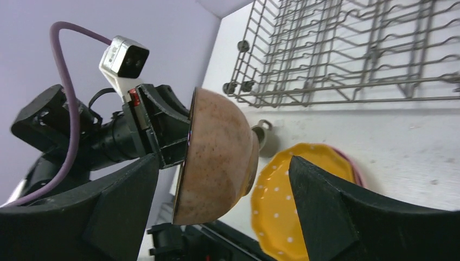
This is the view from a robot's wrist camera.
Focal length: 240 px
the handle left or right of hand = right
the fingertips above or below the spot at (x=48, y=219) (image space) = above
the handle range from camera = 522 mm
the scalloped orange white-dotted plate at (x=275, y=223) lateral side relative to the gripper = right
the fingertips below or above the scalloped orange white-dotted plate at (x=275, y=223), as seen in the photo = above
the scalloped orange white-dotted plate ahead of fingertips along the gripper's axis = 54 mm
